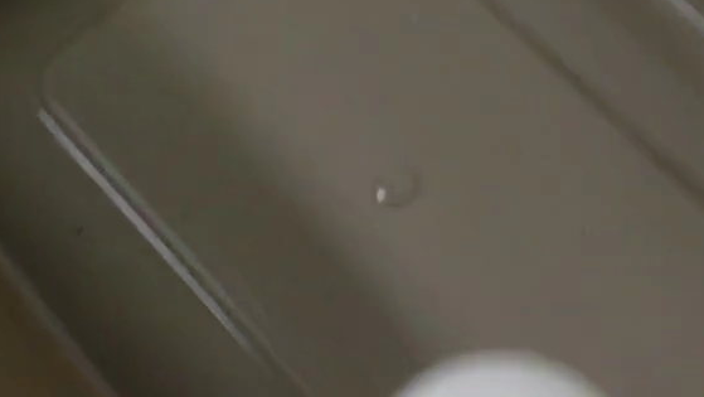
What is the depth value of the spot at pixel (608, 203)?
25.7cm
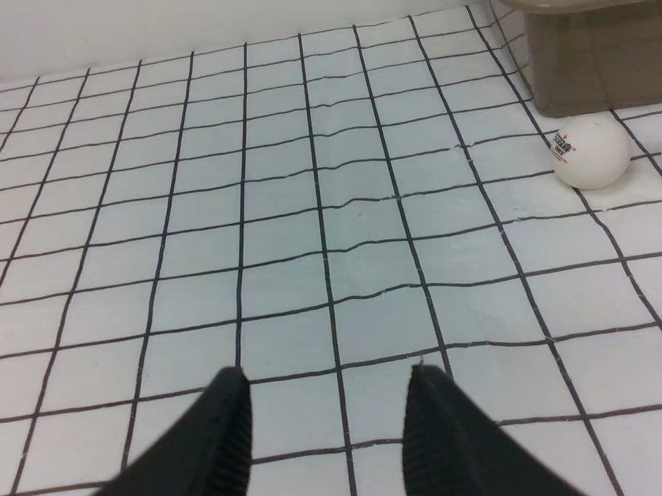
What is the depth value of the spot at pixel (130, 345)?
31.8cm
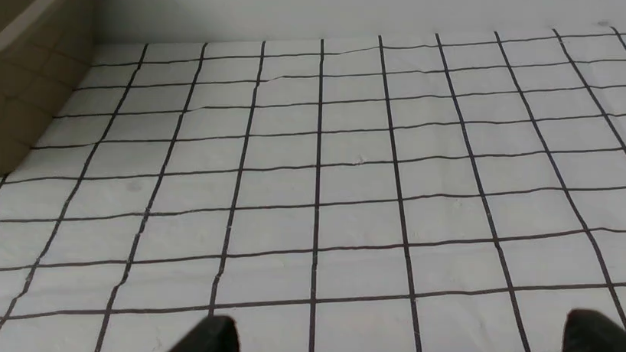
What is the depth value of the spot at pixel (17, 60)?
42.7cm
